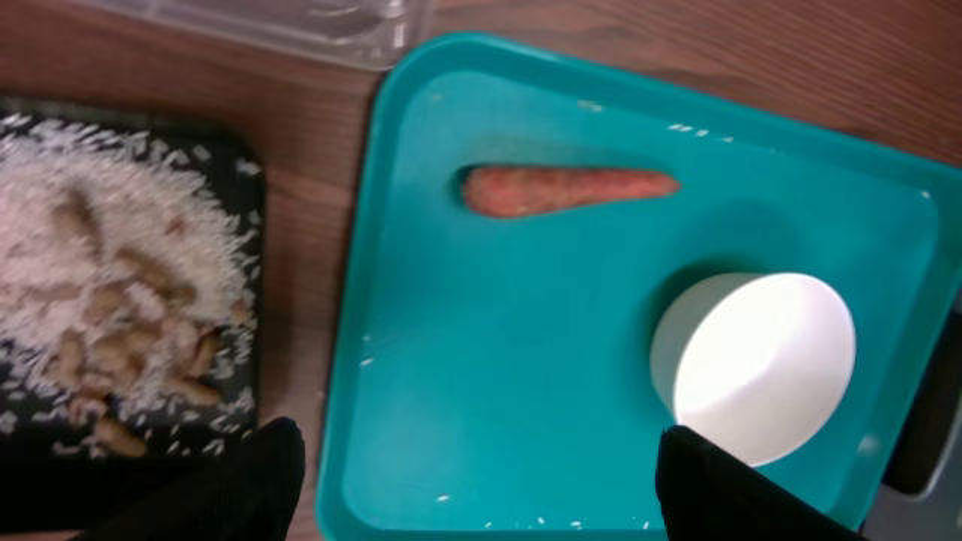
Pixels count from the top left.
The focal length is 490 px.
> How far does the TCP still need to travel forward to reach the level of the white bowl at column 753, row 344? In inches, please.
Close to 8.0 in.
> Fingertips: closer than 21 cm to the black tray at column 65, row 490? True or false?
False.
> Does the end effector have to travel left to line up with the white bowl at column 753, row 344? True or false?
False.
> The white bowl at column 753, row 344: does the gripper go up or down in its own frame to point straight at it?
You'd move down.
